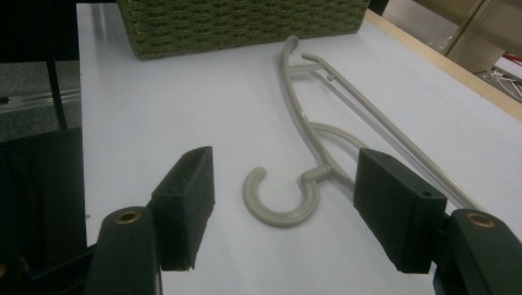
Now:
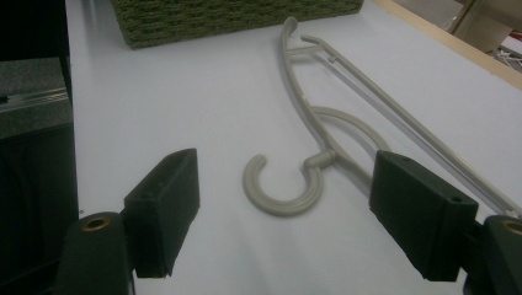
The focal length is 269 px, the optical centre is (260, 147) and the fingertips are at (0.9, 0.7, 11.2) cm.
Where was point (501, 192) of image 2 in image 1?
[482, 207]
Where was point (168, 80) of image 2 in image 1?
[173, 91]
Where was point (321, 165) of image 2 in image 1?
[318, 179]
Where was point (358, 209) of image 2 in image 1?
[351, 222]
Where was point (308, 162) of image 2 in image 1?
[305, 176]
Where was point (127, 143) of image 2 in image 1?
[134, 149]
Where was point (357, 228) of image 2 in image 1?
[350, 240]
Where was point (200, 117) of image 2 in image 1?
[203, 128]
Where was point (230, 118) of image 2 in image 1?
[232, 131]
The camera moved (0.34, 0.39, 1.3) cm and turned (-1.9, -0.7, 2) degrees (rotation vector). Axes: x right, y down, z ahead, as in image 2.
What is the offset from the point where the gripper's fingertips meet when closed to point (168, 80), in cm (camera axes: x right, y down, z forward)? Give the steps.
Match in image 1: (173, 91)
Lens distortion: small
With the camera's turn undone = (173, 91) rotated by (1.9, 0.7, -2) degrees = (174, 85)
Disparity in x = 174 - 168 = 6 px, too small to triangulate
Estimated depth ≈ 30.0 cm
Right of the camera = (x - centre x) · depth / focal length = (168 - 260) · 30.0 / 269 = -10.3 cm
Down from the camera = (y - centre y) · depth / focal length = (80 - 147) · 30.0 / 269 = -7.5 cm
From the fingertips = (right, down, depth) - fingertips = (-10.3, -7.5, 30.0) - (0.9, 0.7, 11.2) = (-11.2, -8.2, 18.8) cm
Between the fingers? no
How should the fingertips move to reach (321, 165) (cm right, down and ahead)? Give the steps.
Match in image 1: (318, 179)
Lens distortion: small
With the camera's turn undone = (318, 179) rotated by (1.9, 0.7, -2) degrees = (322, 168)
Disparity in y = 168 - 165 = 3 px, too small to triangulate
Estimated depth ≈ 23.0 cm
Right of the camera = (x - centre x) · depth / focal length = (321 - 260) · 23.0 / 269 = 5.2 cm
Down from the camera = (y - centre y) · depth / focal length = (165 - 147) · 23.0 / 269 = 1.5 cm
From the fingertips = (right, down, depth) - fingertips = (5.2, 1.5, 23.0) - (0.9, 0.7, 11.2) = (4.3, 0.8, 11.8) cm
Between the fingers? no
